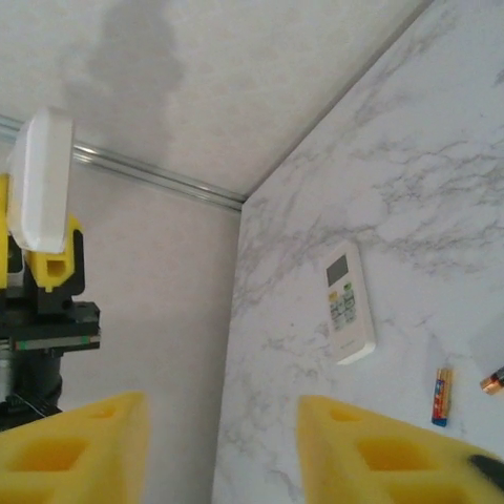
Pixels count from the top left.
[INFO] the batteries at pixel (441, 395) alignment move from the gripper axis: Right 16.6 cm, then down 15.5 cm.
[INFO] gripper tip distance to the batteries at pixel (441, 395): 28.5 cm.
